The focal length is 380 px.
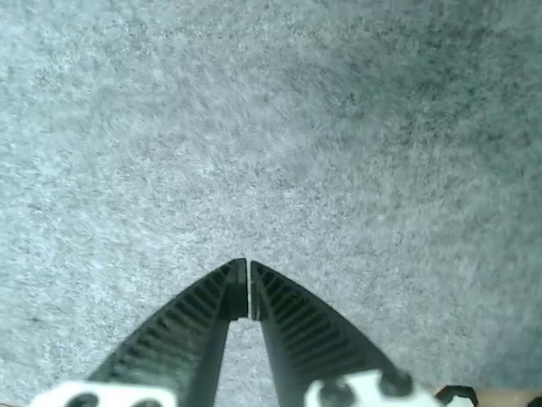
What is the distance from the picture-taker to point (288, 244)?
0.228 meters

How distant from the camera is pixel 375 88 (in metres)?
0.199

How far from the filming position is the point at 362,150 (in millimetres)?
208

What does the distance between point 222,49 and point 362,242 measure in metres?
0.132

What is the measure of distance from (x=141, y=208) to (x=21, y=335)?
0.437ft

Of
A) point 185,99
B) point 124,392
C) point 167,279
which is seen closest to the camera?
point 124,392

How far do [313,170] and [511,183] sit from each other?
0.346ft

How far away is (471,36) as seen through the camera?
0.615 ft

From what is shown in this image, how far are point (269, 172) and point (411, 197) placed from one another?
0.080m

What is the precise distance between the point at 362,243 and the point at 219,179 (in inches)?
3.58

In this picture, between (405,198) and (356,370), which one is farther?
(405,198)

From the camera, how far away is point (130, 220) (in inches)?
9.17

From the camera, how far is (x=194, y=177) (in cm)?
22.1

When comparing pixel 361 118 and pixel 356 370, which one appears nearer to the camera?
pixel 356 370

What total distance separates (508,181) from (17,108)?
0.276 metres

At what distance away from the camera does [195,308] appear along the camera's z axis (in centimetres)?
10.6

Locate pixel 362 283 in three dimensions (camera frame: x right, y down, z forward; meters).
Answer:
(0.056, 0.047, 0.230)

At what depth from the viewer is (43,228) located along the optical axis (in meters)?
0.240

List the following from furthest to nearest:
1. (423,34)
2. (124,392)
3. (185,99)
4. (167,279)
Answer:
1. (167,279)
2. (185,99)
3. (423,34)
4. (124,392)

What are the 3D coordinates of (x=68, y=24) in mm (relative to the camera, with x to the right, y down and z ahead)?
(-107, -96, 204)

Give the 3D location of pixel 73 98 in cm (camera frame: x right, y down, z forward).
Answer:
(-11.0, -5.9, 21.5)

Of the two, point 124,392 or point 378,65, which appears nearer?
point 124,392

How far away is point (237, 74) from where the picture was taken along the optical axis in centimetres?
20.3
